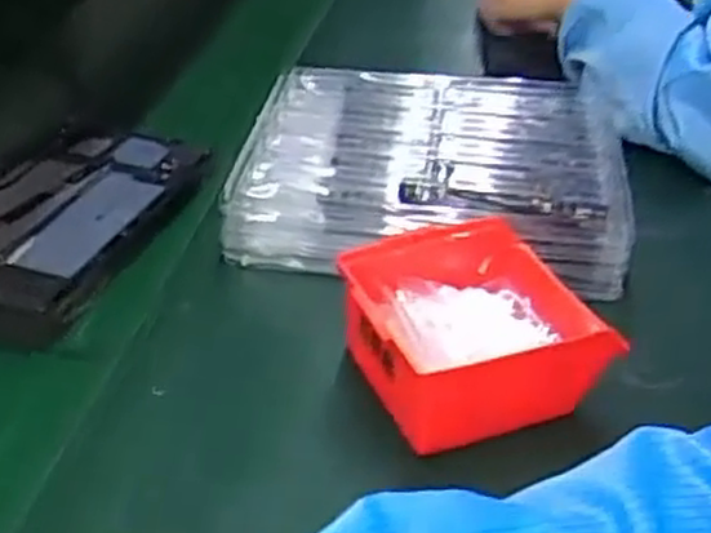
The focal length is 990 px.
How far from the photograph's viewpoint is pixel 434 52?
1017 millimetres

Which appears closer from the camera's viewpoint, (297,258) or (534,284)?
(534,284)

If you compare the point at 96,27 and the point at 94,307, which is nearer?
the point at 94,307

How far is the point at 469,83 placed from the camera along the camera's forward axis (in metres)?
0.803

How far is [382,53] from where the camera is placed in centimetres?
100.9

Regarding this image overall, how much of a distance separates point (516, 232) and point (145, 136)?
339 mm

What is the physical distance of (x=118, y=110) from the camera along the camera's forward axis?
4.790ft

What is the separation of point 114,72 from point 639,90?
0.874m

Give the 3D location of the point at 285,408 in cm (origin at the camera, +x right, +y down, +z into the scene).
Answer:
(-4.8, 9.7, 67.7)

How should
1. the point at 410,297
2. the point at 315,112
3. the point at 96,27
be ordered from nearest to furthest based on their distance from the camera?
the point at 410,297 → the point at 315,112 → the point at 96,27

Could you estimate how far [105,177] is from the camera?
76.5 cm

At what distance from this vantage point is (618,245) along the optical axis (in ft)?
2.080

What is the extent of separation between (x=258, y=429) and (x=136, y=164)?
0.249 m

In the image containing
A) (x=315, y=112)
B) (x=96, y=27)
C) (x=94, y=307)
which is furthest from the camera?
(x=96, y=27)

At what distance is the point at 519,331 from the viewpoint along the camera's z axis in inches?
23.14

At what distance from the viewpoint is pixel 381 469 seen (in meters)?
0.673

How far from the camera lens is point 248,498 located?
0.643 metres

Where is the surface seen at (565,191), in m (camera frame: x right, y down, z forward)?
(0.142, -0.050, 0.669)

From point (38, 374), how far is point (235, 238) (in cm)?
15.9

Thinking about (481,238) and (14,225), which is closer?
(481,238)

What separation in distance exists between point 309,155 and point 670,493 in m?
0.404

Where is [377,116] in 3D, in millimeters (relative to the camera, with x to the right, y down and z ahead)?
(17, -115, 760)

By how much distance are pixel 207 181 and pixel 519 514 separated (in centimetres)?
47.2
